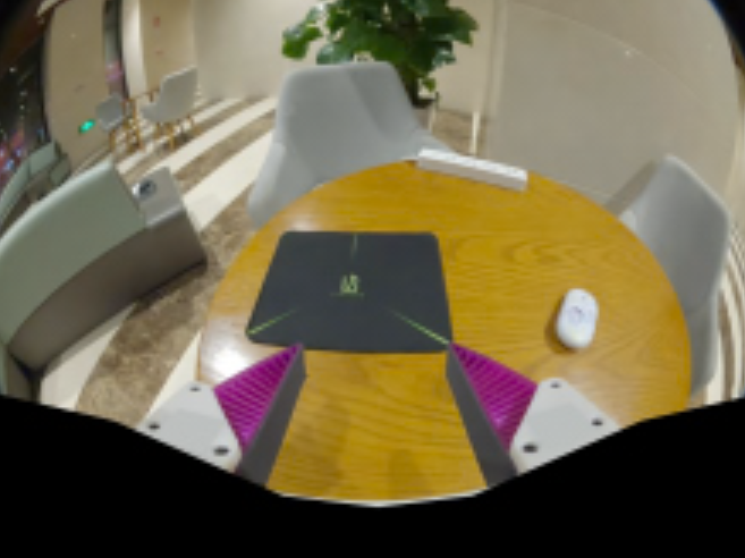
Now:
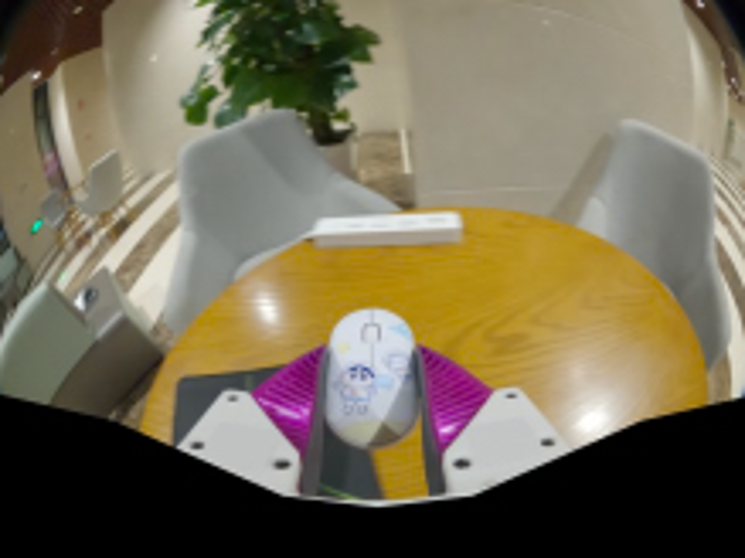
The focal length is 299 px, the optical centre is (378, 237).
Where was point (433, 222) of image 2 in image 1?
[509, 172]
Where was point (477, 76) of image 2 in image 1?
[558, 80]
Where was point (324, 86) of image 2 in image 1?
[424, 54]
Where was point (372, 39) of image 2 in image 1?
[472, 25]
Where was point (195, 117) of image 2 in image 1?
[292, 52]
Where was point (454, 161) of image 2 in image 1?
[524, 144]
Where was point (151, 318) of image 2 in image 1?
[201, 223]
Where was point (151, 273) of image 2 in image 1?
[209, 184]
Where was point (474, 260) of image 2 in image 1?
[532, 205]
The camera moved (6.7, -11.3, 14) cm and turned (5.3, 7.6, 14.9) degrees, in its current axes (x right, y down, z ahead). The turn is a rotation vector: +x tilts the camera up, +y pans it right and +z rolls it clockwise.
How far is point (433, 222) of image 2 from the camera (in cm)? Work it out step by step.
In image 1: (509, 172)
Lens distortion: too large to triangulate
Depth by eye ~ 46.7 cm
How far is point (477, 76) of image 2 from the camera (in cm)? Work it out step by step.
In image 1: (558, 80)
Lens distortion: too large to triangulate
Depth by eye ~ 72.0 cm
